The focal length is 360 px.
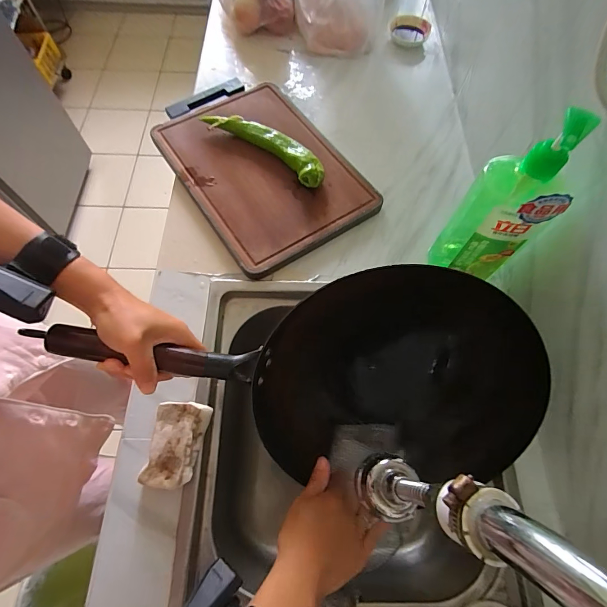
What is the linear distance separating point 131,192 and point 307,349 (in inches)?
59.64

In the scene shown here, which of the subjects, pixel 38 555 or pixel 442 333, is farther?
pixel 38 555

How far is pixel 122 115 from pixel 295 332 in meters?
1.866

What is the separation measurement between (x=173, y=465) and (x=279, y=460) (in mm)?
124

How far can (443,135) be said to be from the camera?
686mm

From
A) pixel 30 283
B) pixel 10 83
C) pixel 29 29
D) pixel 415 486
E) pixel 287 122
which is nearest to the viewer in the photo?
pixel 415 486

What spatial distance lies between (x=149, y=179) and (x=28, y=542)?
149.7 centimetres

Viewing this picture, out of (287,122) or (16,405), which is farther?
(287,122)

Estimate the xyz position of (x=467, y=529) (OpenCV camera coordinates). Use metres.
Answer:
(0.072, 0.100, 0.158)

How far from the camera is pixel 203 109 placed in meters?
0.667

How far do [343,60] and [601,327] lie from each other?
72.6 cm

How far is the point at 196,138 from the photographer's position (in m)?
0.639

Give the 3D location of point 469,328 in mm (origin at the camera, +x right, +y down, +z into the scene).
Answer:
(161, 24, 346)

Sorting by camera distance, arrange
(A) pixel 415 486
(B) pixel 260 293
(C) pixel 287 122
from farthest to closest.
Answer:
1. (C) pixel 287 122
2. (B) pixel 260 293
3. (A) pixel 415 486

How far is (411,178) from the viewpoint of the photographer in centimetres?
63.7

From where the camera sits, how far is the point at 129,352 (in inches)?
13.36

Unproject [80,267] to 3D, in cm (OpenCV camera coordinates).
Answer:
(-21.5, -3.5, 34.5)

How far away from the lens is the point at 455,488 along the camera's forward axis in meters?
0.166

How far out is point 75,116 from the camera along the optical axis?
1700 mm

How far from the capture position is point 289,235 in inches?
21.70

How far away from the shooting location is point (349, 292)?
1.165 feet

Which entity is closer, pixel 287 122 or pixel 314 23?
pixel 287 122

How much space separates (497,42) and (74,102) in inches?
72.45
